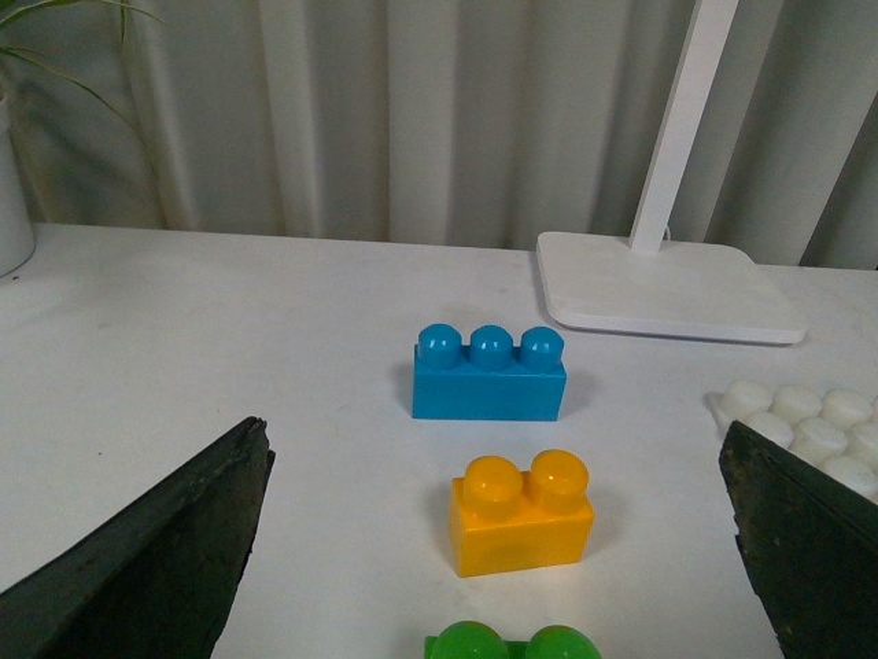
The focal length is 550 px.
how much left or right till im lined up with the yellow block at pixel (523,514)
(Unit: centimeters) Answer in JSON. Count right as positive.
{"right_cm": 2.9}

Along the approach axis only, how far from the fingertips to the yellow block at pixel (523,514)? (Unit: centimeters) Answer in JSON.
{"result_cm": 9.7}

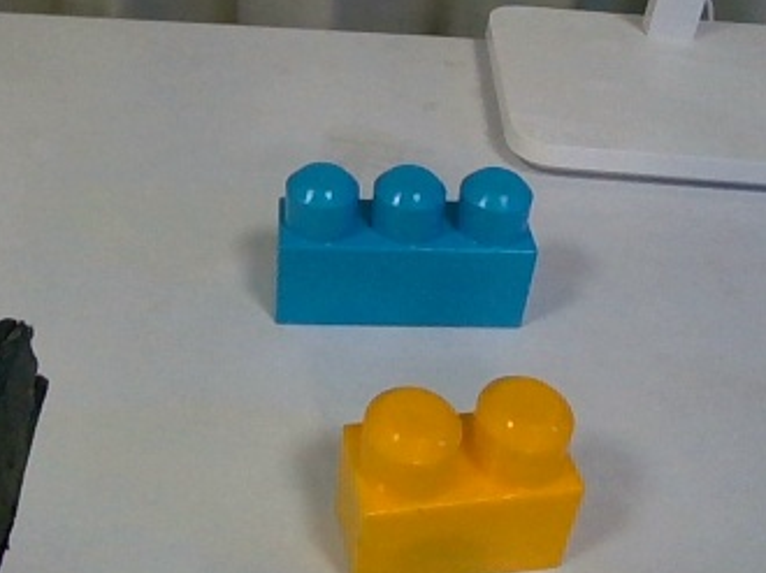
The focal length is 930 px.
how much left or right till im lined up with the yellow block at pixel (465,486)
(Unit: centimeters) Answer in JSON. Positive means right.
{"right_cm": 2.8}

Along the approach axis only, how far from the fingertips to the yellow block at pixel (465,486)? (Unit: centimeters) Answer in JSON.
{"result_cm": 9.6}

